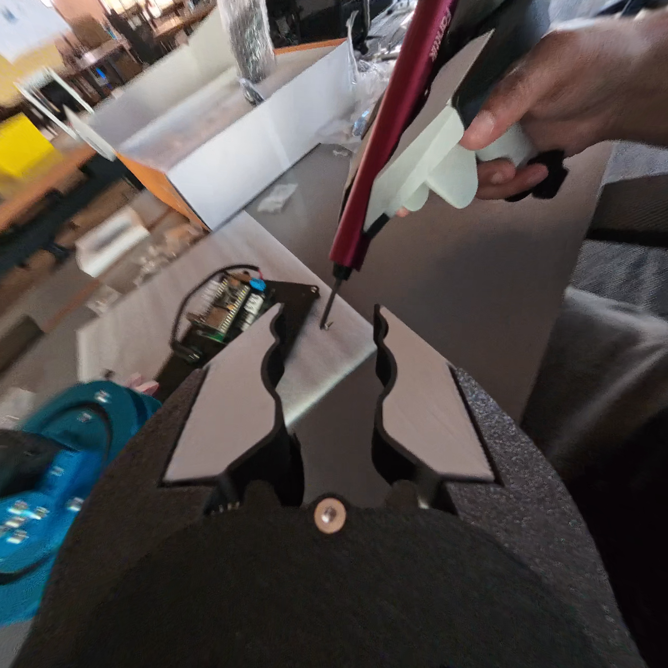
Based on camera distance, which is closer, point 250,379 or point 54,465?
point 250,379

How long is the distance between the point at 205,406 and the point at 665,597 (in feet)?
0.864

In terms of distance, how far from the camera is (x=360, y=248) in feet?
0.504

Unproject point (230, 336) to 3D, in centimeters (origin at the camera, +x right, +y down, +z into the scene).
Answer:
(-9.4, 0.2, 25.6)

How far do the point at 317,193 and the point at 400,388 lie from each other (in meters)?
0.358

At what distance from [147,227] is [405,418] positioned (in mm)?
589

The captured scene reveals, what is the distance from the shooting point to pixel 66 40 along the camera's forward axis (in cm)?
449.7

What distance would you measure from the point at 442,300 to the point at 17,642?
0.400 metres

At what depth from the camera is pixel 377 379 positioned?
21.2cm

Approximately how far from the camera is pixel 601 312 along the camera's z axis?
30.4 cm

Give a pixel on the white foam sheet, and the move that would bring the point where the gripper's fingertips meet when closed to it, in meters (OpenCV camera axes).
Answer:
(325,365), offset (-0.007, 0.040, 0.076)

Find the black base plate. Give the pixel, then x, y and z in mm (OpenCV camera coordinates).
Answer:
(296, 300), at (-35, -32, 266)

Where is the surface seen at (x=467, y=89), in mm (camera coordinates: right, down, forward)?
(59, -108, 123)

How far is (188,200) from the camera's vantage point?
0.369 m

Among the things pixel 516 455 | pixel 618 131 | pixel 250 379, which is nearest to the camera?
pixel 516 455

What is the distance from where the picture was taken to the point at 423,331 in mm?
221

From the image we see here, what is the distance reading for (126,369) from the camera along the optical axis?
0.308 meters

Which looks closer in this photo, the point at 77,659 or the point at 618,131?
the point at 77,659

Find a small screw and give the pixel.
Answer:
(326, 326)

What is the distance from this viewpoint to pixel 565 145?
0.626ft
